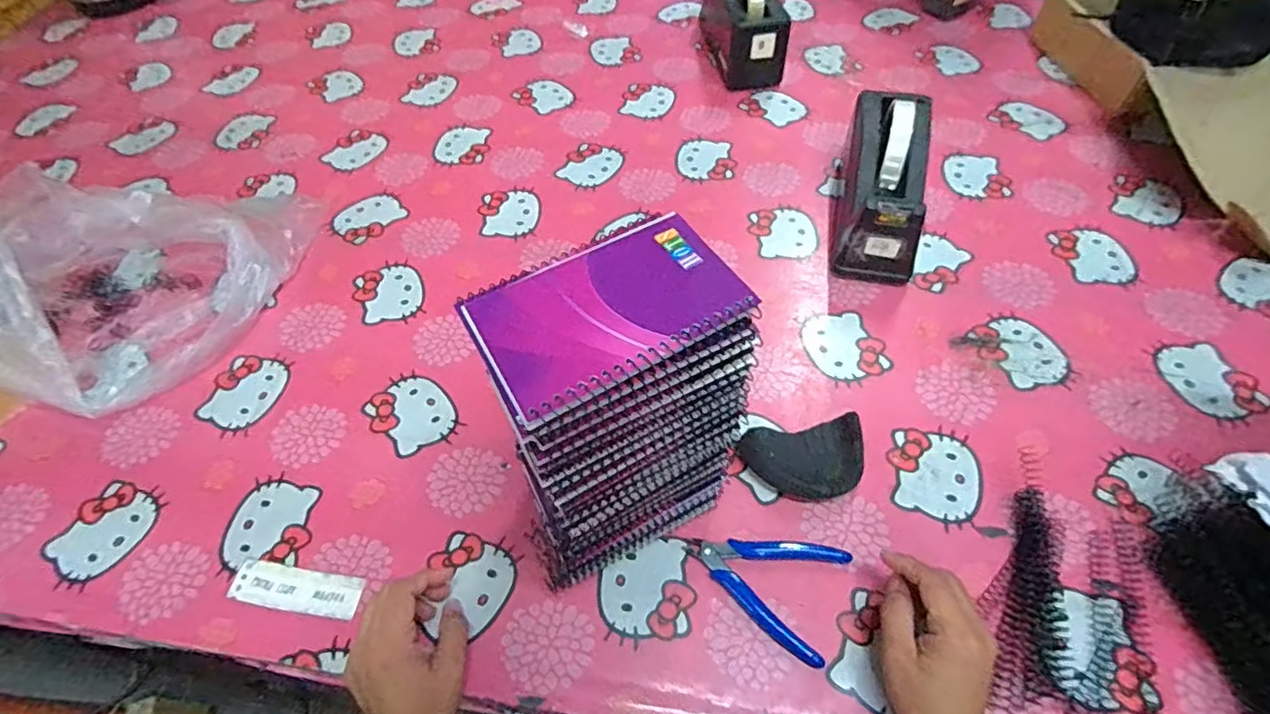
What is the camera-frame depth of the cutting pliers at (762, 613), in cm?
46.6
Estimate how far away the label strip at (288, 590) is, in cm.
47.4
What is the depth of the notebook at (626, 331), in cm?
30.9
